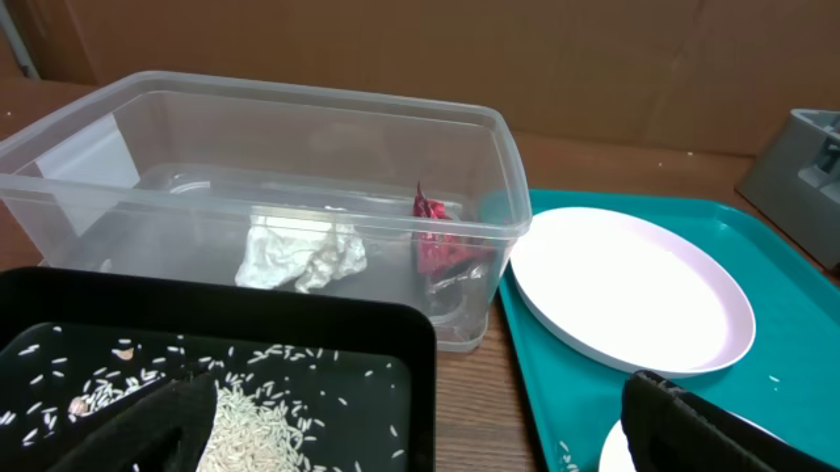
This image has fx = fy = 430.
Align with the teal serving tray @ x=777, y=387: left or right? Right
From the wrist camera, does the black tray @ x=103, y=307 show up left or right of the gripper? Left
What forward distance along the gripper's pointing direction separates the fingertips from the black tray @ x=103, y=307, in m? Around 0.149 m
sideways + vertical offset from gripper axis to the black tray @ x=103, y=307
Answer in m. Left 0.201 m, then down 0.085 m
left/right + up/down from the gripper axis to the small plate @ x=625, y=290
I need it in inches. Right 6.7 in, then down 4.8 in
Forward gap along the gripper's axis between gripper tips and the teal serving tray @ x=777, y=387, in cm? Around 14.9 cm
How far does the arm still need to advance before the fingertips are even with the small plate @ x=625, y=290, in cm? Around 22.7 cm
